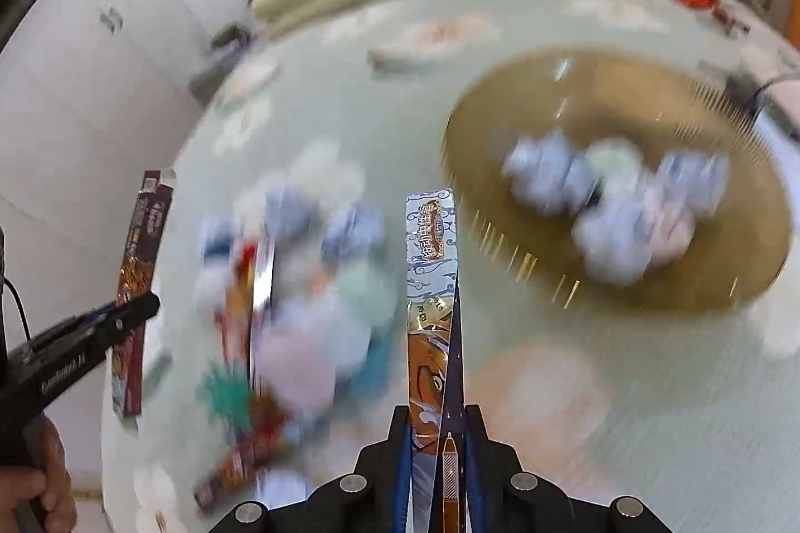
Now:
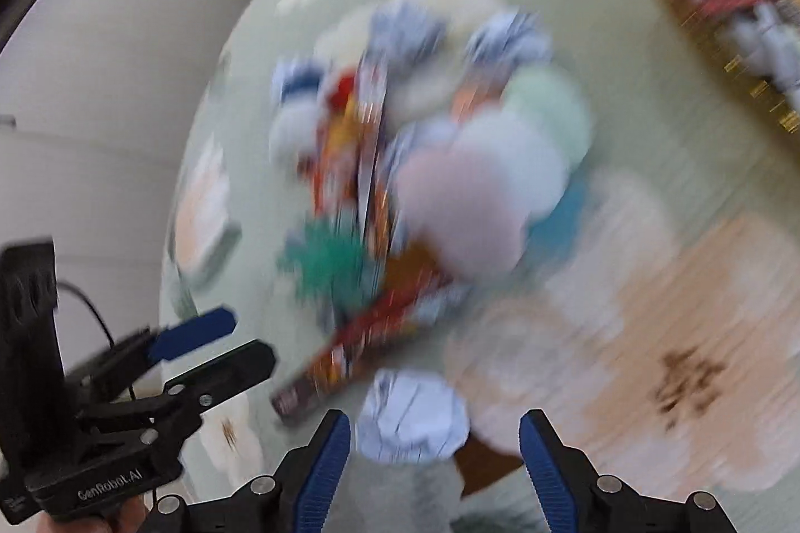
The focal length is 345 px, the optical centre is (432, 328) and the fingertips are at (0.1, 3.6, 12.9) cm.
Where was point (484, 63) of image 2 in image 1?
[326, 258]
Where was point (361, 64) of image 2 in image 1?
[260, 236]
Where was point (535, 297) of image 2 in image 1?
[359, 424]
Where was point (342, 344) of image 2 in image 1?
[240, 455]
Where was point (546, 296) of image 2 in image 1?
[366, 423]
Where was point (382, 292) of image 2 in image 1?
[263, 419]
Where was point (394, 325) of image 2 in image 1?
[272, 443]
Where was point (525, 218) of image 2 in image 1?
[330, 377]
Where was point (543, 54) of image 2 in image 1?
[368, 245]
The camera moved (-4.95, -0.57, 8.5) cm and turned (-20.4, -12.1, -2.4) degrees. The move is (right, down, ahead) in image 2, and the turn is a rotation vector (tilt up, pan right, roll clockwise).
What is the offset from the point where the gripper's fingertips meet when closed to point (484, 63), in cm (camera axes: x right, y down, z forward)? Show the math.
Same point in image 1: (326, 258)
Lens distortion: too large to triangulate
Depth ≈ 13.8 cm
Right of the camera ≈ 2.7 cm
Down from the camera ≈ -13.8 cm
From the fingertips = (right, down, depth) - fingertips = (2.7, -13.8, 13.8) - (0.1, 3.6, 12.9) = (2.6, -17.4, 0.9) cm
Between the fingers? no
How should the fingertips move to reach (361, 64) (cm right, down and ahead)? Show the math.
Same point in image 1: (260, 236)
Lens distortion: too large to triangulate
Depth ≈ 19.2 cm
Right of the camera ≈ -5.1 cm
Down from the camera ≈ -19.2 cm
From the fingertips = (right, down, depth) - fingertips = (-5.1, -19.2, 19.2) - (0.1, 3.6, 12.9) = (-5.2, -22.8, 6.3) cm
Between the fingers? no
